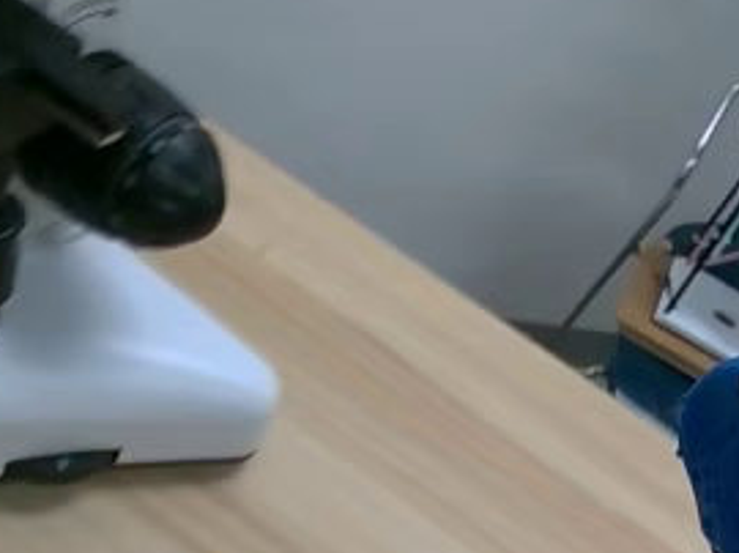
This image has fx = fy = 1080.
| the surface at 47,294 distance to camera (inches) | 15 |
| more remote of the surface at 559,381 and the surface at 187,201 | surface at 559,381 |
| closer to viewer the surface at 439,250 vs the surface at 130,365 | surface at 130,365 |
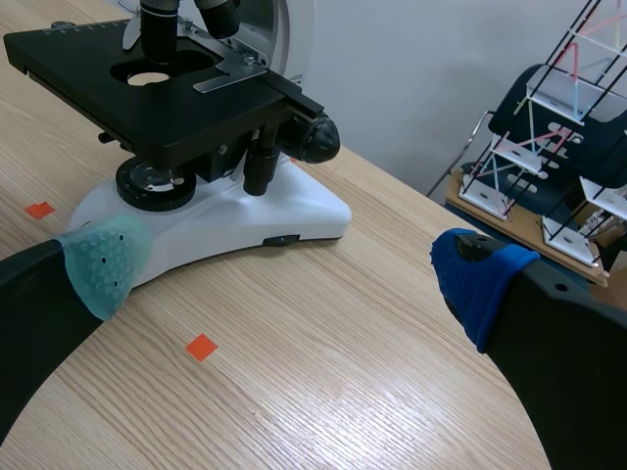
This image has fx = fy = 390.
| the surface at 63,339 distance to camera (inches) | 4 |
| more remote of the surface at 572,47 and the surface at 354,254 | surface at 572,47 |
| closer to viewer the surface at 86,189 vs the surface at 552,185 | surface at 86,189 |
